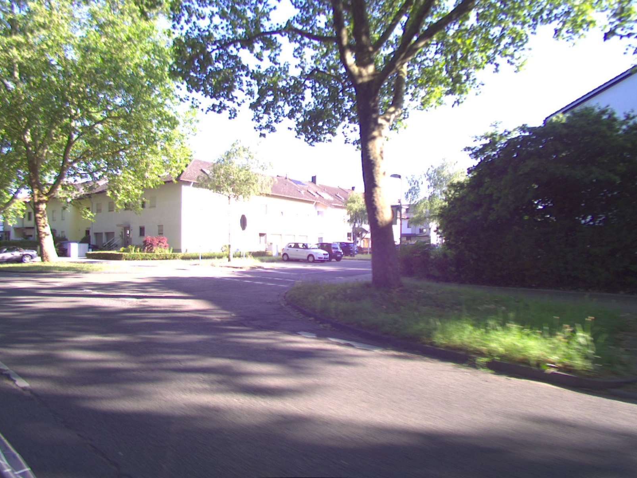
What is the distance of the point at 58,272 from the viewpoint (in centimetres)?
1883

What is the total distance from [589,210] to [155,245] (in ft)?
96.1

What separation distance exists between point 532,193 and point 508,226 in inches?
105

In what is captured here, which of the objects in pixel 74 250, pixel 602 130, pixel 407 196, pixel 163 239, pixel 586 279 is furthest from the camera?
pixel 407 196

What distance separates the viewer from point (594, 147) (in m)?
11.3

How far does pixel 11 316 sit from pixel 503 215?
1214cm

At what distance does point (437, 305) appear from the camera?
791 cm

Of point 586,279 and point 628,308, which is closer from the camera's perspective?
point 628,308

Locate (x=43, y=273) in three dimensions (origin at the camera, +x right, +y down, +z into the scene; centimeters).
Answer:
(-1332, 161, 1876)

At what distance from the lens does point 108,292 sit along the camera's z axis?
11923 millimetres

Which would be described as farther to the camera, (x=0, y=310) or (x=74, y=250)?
(x=74, y=250)

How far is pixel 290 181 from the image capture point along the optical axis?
5440cm

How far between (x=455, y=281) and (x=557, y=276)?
10.4ft

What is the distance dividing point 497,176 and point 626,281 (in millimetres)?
4615

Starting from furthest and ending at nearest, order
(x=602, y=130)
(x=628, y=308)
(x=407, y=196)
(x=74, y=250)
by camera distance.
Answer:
(x=407, y=196)
(x=74, y=250)
(x=602, y=130)
(x=628, y=308)

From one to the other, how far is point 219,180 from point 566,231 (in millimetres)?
19383

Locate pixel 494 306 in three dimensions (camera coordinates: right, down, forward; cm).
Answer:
(332, 125, 765)

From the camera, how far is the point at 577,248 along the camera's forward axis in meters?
11.8

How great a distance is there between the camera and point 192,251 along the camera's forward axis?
117 ft

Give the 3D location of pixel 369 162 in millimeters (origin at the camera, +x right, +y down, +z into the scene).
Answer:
(1146, -1688, 9032)

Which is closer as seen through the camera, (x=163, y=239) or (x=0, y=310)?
(x=0, y=310)

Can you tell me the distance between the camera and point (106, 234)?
43.0 meters

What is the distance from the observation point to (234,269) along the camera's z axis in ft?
72.8
